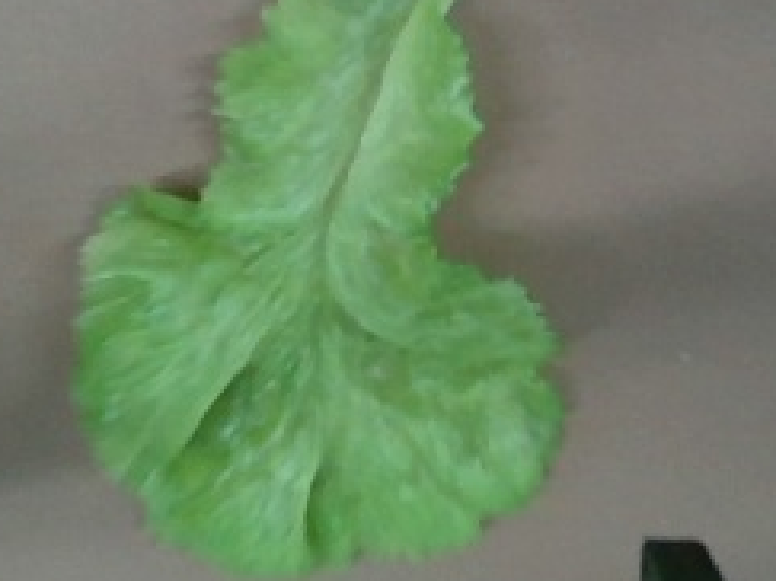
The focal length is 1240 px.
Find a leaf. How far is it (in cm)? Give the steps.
Position in the image: (314, 320)
Edge pixels: (262, 12), (346, 561)
Size in pixels = √((346 − 262)² + (561 − 12)²) = 555 px
Real size ≈ 14.3 cm
Depth = focal length × real size / size in pixels = 1240 × 14.3 / 555 = 31.9 cm
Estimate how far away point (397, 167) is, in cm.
27.3
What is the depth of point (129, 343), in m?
0.281
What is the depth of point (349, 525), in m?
0.313
